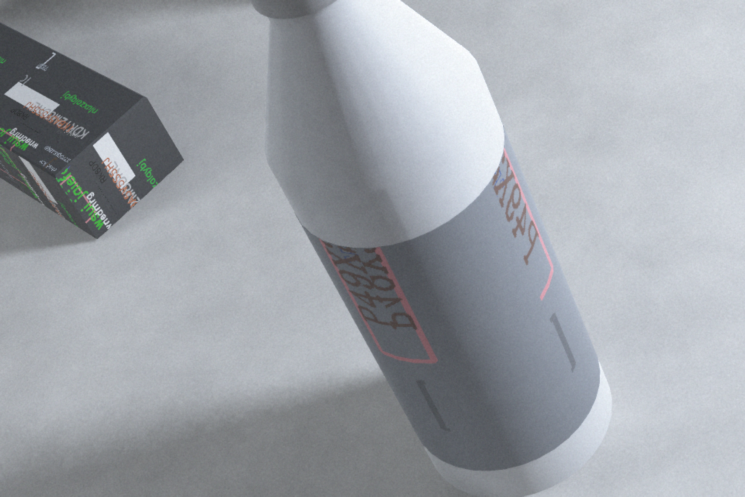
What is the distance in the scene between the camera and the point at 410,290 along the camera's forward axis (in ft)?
1.465

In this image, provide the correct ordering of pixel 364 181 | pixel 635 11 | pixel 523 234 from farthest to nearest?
pixel 635 11 > pixel 523 234 > pixel 364 181

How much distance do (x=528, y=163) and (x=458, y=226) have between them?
7.07 inches

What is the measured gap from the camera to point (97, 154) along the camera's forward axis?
0.651 m

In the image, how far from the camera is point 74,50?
76.4 centimetres

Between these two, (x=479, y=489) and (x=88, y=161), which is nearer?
(x=479, y=489)

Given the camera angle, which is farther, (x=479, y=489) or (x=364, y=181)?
(x=479, y=489)

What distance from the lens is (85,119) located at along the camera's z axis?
660 mm

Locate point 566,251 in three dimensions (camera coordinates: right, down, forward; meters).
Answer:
(0.066, 0.001, 0.574)

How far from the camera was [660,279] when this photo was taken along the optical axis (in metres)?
0.551

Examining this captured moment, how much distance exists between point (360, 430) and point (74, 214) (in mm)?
175

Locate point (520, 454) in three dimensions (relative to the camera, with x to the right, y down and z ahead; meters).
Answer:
(0.043, 0.061, 0.497)

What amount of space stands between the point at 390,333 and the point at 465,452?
55 mm

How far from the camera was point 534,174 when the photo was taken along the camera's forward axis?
1.984ft

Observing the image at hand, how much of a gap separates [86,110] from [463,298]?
0.262 m

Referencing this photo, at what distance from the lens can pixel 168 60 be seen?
0.732m

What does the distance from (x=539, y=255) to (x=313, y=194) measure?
0.074m

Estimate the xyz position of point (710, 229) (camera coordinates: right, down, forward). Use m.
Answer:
(0.111, -0.006, 0.558)

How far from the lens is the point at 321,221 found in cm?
43.6

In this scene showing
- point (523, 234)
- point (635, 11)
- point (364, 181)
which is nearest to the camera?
point (364, 181)

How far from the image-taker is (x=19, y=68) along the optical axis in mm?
701

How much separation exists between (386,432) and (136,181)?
0.582 feet

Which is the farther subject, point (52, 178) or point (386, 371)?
point (52, 178)
